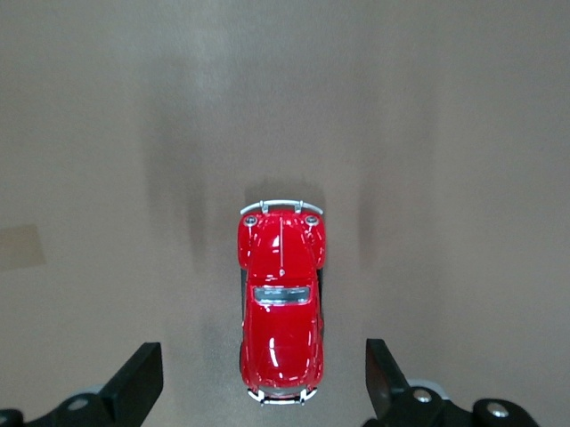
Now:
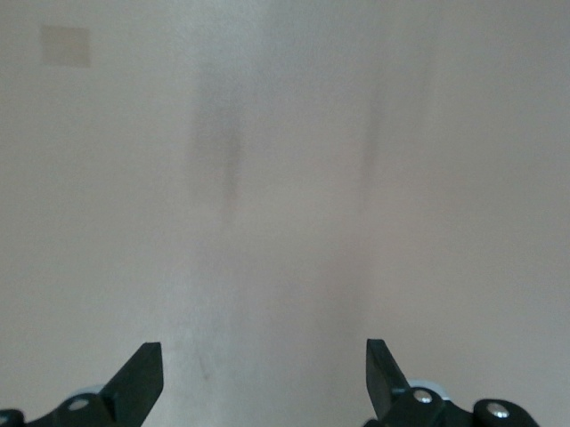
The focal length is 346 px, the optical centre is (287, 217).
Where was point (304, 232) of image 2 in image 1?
[327, 398]
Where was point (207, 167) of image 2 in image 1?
[198, 347]
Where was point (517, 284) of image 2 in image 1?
out of view
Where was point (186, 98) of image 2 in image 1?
[157, 276]
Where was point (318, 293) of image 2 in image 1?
out of view
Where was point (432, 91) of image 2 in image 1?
[461, 203]
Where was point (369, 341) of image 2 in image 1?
on the gripper
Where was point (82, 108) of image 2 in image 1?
[44, 310]
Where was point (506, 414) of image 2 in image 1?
on the gripper
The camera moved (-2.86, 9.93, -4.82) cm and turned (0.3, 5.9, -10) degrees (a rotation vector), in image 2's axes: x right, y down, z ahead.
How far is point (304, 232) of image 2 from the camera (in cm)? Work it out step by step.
Same point in image 1: (327, 398)
Lens distortion: small
Without the rotation = (327, 398) rotated by (-0.3, -5.9, 10) degrees = (259, 401)
Parallax in y = 401 - 232 = 169 px
Pixels from centre = 401 - 217 = 184 px
Depth = (focal length * move down - pixels from centre * move ahead) / parallax = (346 * 9.93 - 184 * (-4.82)) / 169 = (3435.78 - (-886.88)) / 169 = 4322.66 / 169 = 25.6 cm
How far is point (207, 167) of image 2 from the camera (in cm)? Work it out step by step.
Same point in image 1: (198, 347)
Lens distortion: small
Without the rotation = (198, 347) rotated by (-0.3, -5.9, 10) degrees = (136, 333)
Parallax in y = 333 - 167 = 166 px
Pixels from centre = 333 - 217 = 116 px
Depth = (focal length * move down - pixels from centre * move ahead) / parallax = (346 * 9.93 - 116 * (-4.82)) / 166 = (3435.78 - (-559.12)) / 166 = 3994.9 / 166 = 24.1 cm
